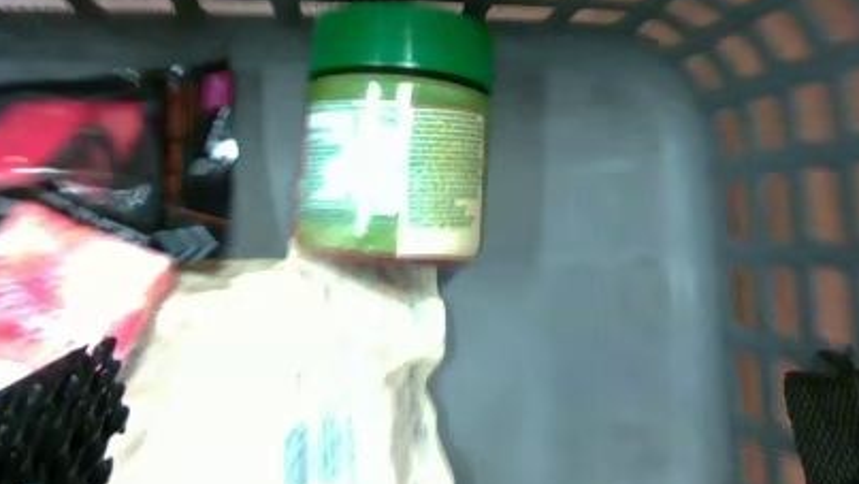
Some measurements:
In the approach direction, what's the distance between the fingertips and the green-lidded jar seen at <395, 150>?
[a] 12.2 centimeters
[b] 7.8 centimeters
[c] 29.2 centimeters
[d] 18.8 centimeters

[a]

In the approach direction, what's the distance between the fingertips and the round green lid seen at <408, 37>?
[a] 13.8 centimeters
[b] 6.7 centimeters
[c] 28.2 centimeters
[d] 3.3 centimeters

[a]

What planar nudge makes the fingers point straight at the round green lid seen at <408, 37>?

left: 1.4 centimeters, up: 0.9 centimeters

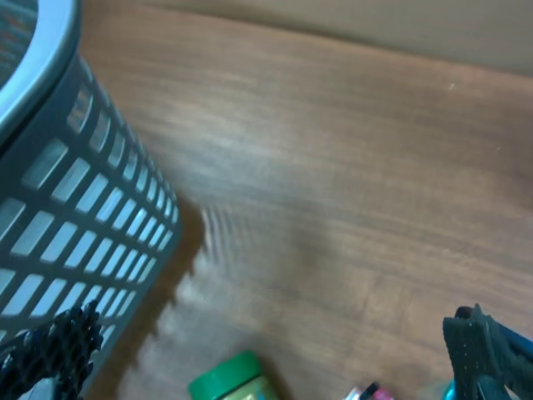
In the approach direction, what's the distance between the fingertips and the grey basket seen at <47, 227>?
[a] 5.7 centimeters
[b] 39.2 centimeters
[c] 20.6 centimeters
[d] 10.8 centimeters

[d]

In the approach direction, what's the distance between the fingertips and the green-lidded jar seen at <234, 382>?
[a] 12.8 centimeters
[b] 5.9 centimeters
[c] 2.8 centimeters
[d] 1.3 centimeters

[a]

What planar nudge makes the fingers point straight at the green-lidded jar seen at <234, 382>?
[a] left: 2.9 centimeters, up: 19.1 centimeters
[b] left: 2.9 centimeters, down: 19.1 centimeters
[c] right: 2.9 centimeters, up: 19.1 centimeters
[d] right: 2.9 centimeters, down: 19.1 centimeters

[b]

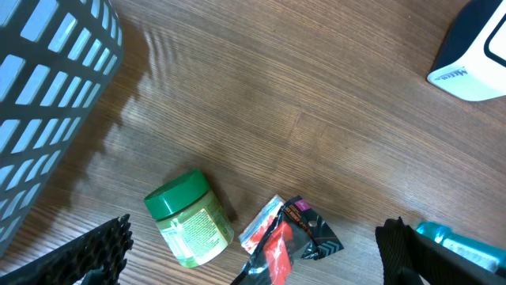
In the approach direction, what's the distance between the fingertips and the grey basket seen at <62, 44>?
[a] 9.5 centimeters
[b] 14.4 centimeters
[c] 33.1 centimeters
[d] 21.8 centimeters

[a]

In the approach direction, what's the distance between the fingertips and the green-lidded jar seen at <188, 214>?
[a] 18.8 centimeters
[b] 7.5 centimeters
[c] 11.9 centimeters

[c]

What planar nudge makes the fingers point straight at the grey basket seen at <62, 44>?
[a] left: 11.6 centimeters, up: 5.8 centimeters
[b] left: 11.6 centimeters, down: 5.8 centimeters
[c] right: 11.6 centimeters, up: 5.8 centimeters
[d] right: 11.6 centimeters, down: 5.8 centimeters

[a]

